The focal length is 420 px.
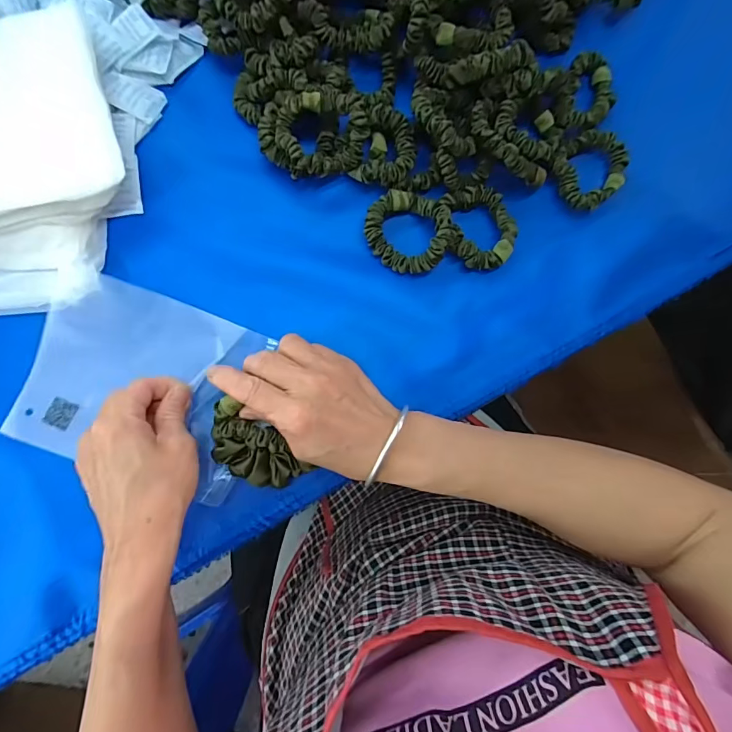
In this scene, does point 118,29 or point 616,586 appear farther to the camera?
point 118,29

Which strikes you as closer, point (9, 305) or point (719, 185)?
point (9, 305)

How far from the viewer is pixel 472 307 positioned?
342mm

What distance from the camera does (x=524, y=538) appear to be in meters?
0.333

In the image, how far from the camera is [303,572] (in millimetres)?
431

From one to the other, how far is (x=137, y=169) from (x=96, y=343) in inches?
5.53

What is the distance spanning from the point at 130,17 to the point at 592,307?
17.24 inches

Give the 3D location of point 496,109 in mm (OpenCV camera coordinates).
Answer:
(103, -202, 330)

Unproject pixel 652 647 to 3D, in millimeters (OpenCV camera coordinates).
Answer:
(135, 132, 197)

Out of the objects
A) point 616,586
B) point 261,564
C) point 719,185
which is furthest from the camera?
point 261,564

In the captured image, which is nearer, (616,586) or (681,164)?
(616,586)

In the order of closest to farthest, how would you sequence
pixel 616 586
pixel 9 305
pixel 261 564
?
pixel 616 586
pixel 9 305
pixel 261 564

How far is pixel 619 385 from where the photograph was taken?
0.688 meters

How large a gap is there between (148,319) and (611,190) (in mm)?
384

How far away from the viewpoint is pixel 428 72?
0.337 m

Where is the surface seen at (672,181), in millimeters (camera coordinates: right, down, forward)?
(271, -163, 370)

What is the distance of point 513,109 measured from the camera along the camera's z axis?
1.062ft

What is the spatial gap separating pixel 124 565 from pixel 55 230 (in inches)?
9.60

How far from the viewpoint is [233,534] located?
0.319 m

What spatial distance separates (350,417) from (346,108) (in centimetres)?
22.6

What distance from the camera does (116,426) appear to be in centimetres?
25.0

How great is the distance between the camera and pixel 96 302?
319 mm

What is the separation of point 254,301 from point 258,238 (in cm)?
5.3
